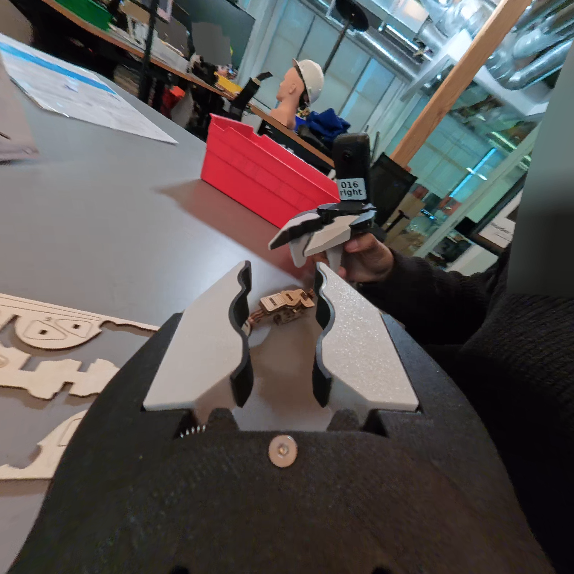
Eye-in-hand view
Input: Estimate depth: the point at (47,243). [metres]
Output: That's 0.186 metres.
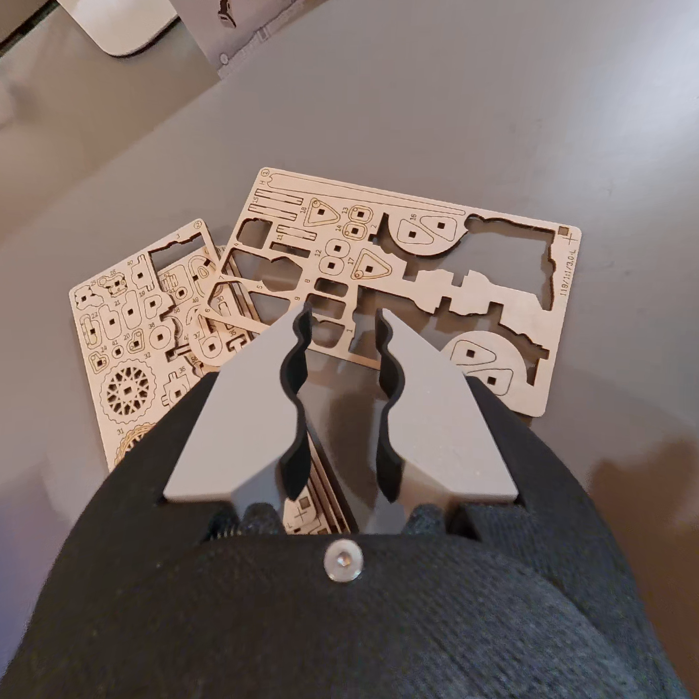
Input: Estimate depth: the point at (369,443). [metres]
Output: That's 0.152 metres.
